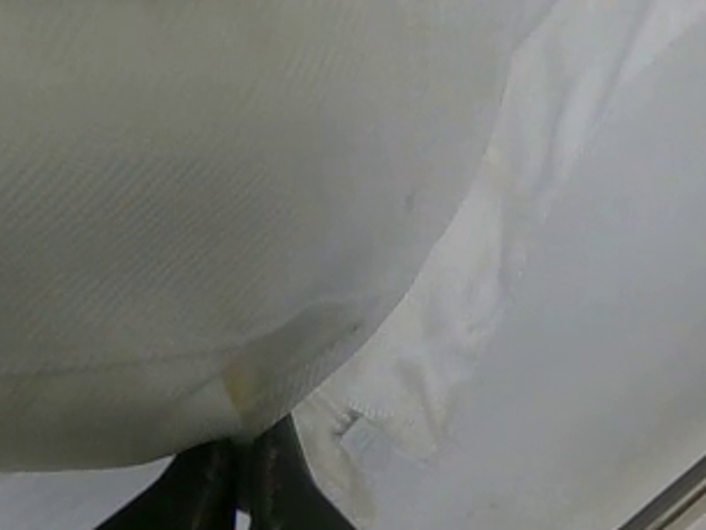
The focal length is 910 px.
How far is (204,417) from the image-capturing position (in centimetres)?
11.7

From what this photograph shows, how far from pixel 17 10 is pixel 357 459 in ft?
0.390

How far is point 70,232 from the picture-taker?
0.098 m

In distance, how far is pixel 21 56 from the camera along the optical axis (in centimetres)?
9.6

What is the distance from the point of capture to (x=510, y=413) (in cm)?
21.1

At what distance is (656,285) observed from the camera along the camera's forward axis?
0.723 feet

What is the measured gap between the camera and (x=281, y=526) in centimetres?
9.1

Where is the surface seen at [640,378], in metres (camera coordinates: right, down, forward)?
(0.073, 0.029, 0.237)

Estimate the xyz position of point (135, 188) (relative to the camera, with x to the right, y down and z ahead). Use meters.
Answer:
(-0.024, -0.008, 0.100)

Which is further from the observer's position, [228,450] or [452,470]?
[452,470]

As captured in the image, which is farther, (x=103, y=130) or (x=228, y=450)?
(x=228, y=450)

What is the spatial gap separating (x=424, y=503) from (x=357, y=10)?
0.430 feet

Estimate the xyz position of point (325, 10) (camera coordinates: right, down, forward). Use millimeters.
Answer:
(-3, -29, 107)

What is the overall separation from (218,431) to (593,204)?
0.104 metres

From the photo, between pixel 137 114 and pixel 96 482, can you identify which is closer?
pixel 137 114

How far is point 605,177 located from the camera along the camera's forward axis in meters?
0.190

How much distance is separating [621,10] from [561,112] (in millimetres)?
20

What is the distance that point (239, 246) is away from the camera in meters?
0.107

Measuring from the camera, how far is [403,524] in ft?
0.681

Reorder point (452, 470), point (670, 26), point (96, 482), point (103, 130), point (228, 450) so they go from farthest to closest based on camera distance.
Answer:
point (452, 470) > point (670, 26) > point (96, 482) > point (228, 450) > point (103, 130)

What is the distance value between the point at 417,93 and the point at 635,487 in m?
0.185

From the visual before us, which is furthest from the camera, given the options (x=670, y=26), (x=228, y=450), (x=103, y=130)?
(x=670, y=26)

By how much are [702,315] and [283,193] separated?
0.165 metres
